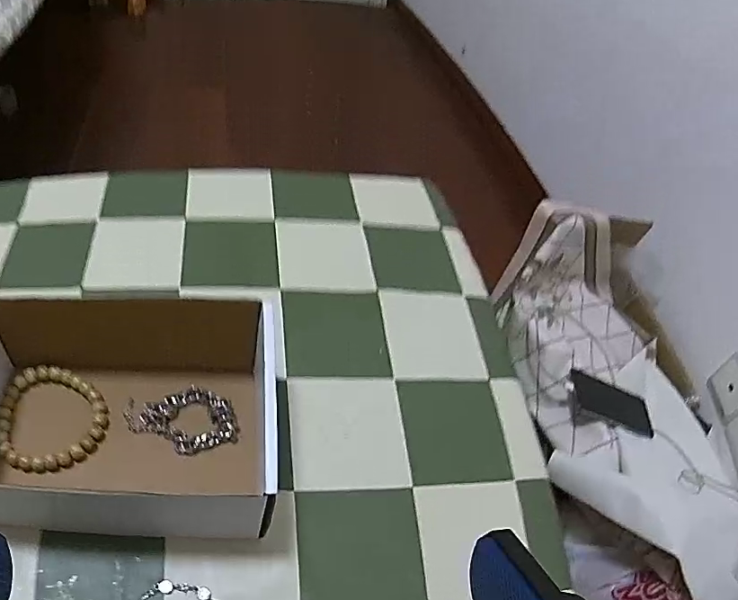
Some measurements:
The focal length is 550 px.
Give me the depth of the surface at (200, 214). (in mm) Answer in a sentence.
The depth of the surface at (200, 214) is 449mm.

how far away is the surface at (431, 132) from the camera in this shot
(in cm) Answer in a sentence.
Measured from the camera, the surface at (431, 132) is 150.8cm away.

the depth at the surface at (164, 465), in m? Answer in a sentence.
In this image, the depth of the surface at (164, 465) is roughly 0.301m.

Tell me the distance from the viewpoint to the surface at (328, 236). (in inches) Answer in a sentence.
Along the camera's viewing axis, the surface at (328, 236) is 18.2in out.

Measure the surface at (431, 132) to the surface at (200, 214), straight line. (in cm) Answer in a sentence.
Taking depth into account, the surface at (431, 132) and the surface at (200, 214) are 117.6cm apart.

